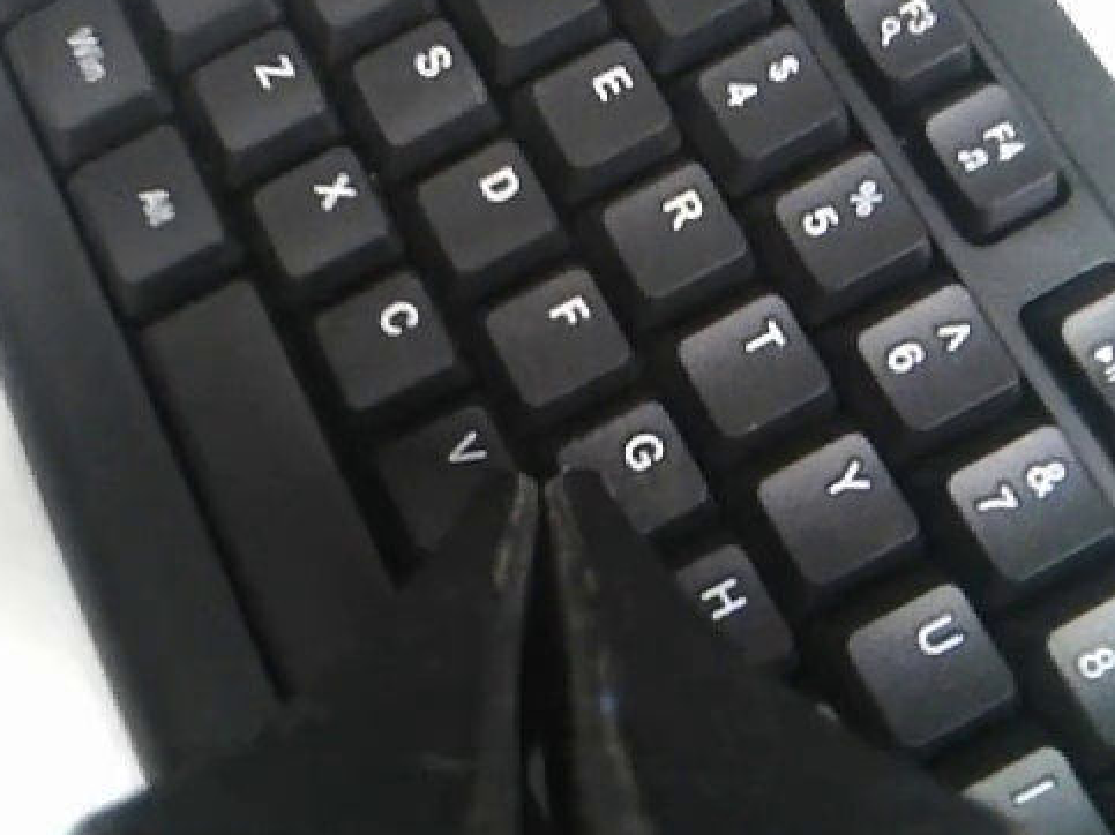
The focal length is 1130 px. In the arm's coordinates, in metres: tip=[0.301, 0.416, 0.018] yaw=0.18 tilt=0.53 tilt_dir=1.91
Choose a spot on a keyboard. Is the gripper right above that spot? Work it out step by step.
Keyboard: at (405, 144)
Where the gripper would land: (544, 603)
Gap right in the picture ≈ -0.018 m
Gap up in the picture ≈ 0.056 m
Picture right, in the arm's axes = (cos(yaw), sin(yaw)) = (cos(0.18), sin(0.18)) = (0.984, 0.179)
Picture up, in the arm's axes = (-sin(yaw), cos(yaw)) = (-0.179, 0.984)
Move = gap right × picture right + gap up × picture up = -0.018 × (0.984, 0.179) + 0.056 × (-0.179, 0.984) = (-0.028, 0.052) m
New position = tip + move = (0.301, 0.416) + (-0.028, 0.052) = (0.273, 0.468) m
Distance to move = √((-0.028)² + 0.052²) = 0.059 m
Lined up (within 0.02 m)? 0.059 ≥ 0.02, so no
